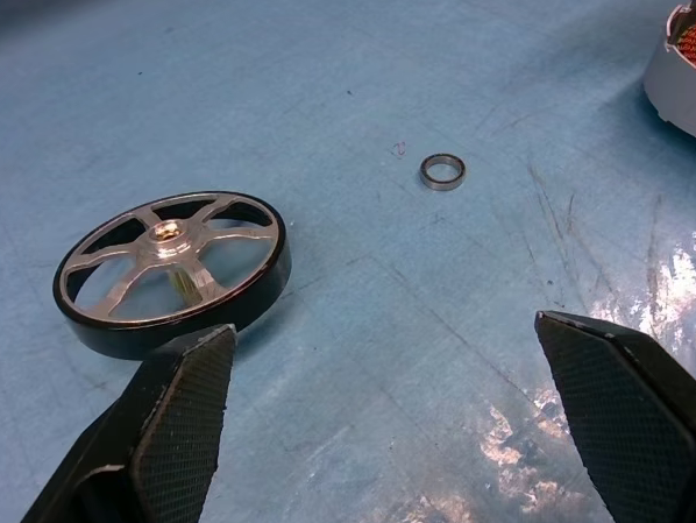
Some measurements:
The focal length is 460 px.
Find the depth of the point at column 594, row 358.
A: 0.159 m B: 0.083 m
B
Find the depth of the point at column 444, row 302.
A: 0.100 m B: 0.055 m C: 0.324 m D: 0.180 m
D
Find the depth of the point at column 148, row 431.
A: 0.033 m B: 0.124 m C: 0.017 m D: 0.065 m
D
